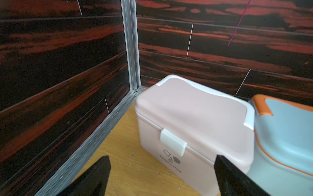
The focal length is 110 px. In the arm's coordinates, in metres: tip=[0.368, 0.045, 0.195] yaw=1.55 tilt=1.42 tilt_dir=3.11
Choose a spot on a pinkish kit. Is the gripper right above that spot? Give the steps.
Pinkish kit: pixel (195, 118)
Going straight down, the gripper lands at: (157, 179)
Error right in the picture ≈ 0.061 m
Error up in the picture ≈ 0.084 m
Picture right, in the arm's axes = (cos(yaw), sin(yaw)) = (cos(1.55), sin(1.55)) = (0.021, 1.000)
Picture up, in the arm's axes = (-sin(yaw), cos(yaw)) = (-1.000, 0.021)
Move = error right * picture right + error up * picture up = 0.061 * (0.021, 1.000) + 0.084 * (-1.000, 0.021) = (-0.083, 0.063) m
Goal = tip + move = (0.368, 0.045) + (-0.083, 0.063) = (0.285, 0.108) m
Length of the move = sqrt((-0.083)^2 + 0.063^2) = 0.104 m
Lined up (within 0.02 m)? 0.104 >= 0.02, so no
